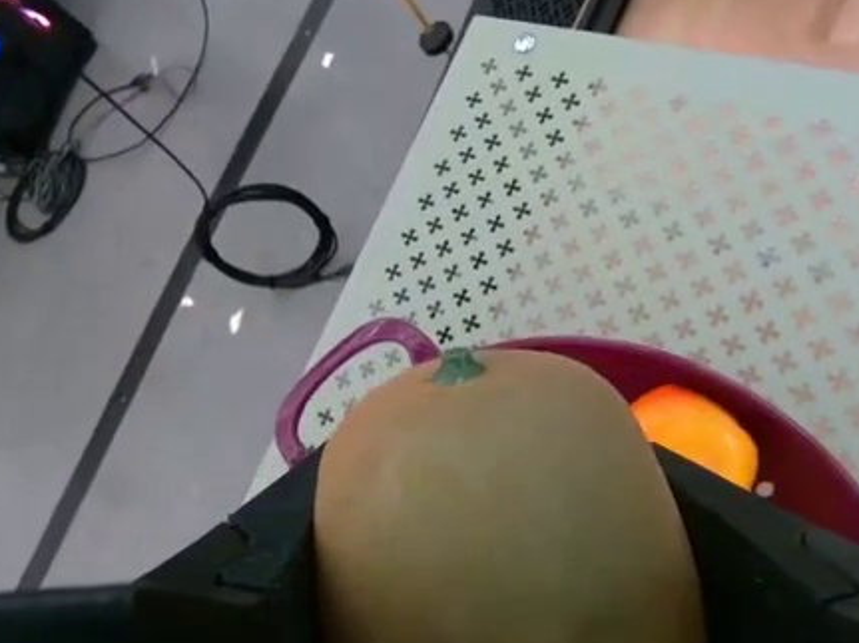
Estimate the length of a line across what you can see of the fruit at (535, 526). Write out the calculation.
True size ≈ 4.5 cm
Edges: (315, 528), (682, 525)
Size in pixels = √((682 − 315)² + (528 − 525)²) = 367 px
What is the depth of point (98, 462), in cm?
162.2
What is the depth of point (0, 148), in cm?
192.6
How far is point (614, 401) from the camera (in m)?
0.083
